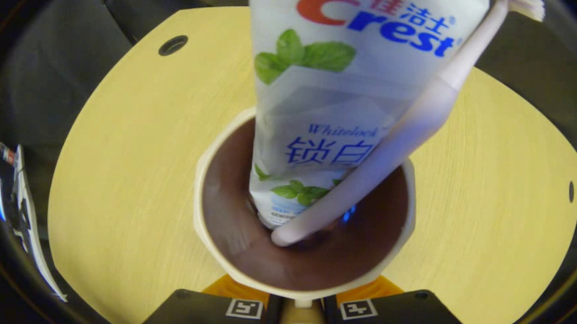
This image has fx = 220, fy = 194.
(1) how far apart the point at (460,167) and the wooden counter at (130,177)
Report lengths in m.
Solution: 0.370
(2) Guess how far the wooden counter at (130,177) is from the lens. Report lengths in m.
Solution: 0.197
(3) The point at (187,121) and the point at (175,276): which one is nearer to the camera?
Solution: point at (175,276)
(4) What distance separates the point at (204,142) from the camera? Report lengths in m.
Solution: 0.201
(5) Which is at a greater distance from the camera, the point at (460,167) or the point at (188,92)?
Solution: point at (188,92)
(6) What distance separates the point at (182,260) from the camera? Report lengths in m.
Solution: 0.166
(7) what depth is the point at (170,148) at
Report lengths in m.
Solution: 0.204
